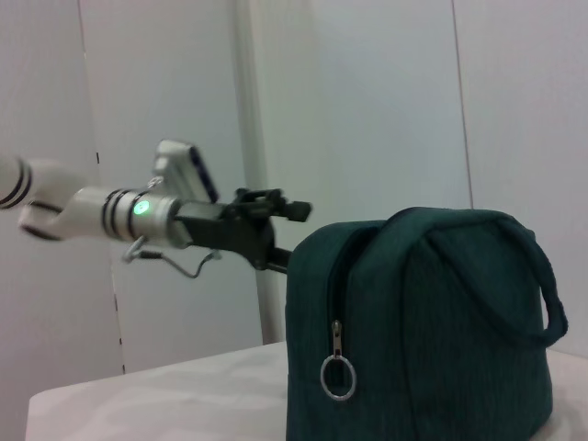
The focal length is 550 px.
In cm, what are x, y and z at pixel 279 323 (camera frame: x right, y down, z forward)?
(-5.2, 26.1, 143.5)

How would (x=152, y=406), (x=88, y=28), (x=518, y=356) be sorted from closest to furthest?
(x=518, y=356) < (x=152, y=406) < (x=88, y=28)

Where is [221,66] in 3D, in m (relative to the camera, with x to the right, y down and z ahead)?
(-0.199, -0.399, 1.425)

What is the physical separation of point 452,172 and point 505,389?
0.393 meters

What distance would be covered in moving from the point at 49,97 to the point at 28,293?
482mm

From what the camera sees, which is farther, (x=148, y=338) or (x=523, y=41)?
(x=148, y=338)

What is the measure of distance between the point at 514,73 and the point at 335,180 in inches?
17.77

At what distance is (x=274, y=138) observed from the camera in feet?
4.237

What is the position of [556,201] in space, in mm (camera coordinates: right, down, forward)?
(288, -24, 630)

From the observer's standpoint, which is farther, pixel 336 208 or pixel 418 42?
pixel 336 208

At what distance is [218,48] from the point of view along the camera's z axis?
142.2 centimetres

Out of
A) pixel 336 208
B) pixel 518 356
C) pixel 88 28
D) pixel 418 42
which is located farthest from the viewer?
pixel 88 28

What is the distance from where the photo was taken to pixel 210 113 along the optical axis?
1426 mm

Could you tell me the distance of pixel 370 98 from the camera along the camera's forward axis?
3.013 ft

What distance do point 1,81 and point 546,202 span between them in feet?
4.145

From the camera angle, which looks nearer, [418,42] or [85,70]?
[418,42]

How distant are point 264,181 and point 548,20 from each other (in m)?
0.857

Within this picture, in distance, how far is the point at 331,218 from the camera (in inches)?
42.87

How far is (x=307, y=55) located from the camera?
1.099 m

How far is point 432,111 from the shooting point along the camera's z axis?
786 mm

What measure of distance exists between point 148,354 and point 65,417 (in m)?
0.849

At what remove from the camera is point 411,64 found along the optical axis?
0.815 metres

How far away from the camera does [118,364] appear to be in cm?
141.6
